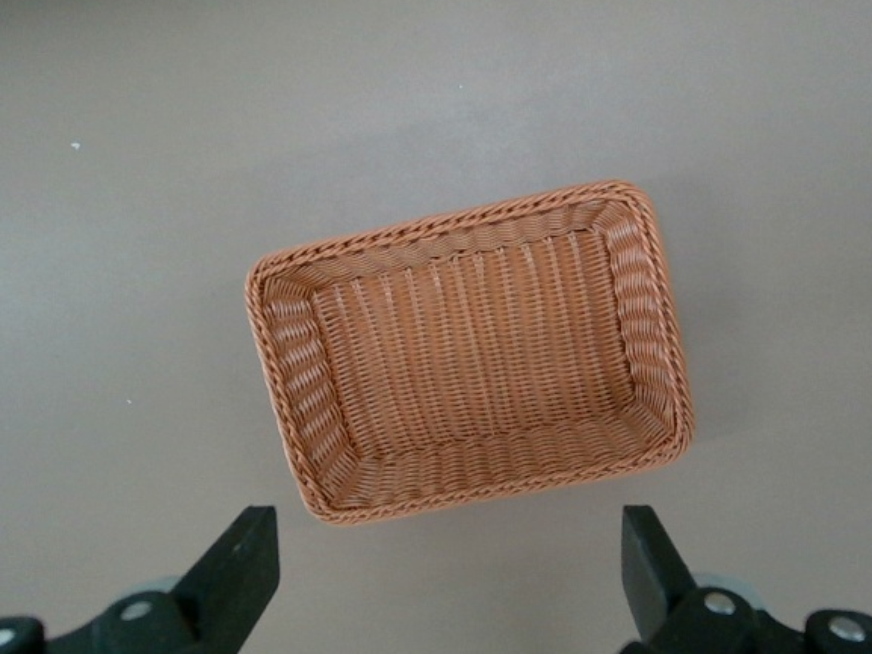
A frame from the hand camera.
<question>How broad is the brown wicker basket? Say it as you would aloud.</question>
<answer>twenty-four centimetres</answer>
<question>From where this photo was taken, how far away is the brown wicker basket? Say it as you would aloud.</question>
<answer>forty-seven centimetres</answer>
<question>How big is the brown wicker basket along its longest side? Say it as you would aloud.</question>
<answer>thirty-four centimetres</answer>
